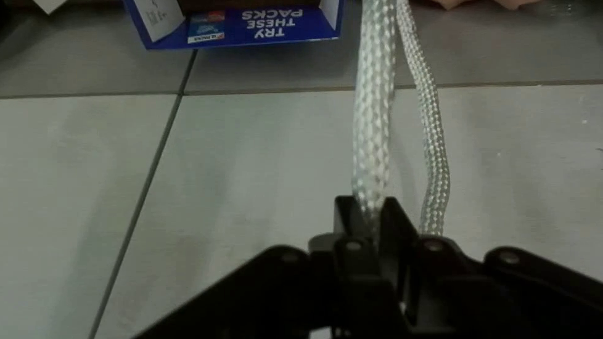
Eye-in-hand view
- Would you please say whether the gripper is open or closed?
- Closed, on the rope.
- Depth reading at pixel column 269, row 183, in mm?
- 465 millimeters
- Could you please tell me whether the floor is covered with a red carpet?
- No, it isn't.
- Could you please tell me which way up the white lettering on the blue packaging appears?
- The white lettering appears upside down.
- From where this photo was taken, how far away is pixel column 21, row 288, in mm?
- 397 millimeters
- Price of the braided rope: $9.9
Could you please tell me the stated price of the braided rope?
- The stated price of the braided rope is $9.9.
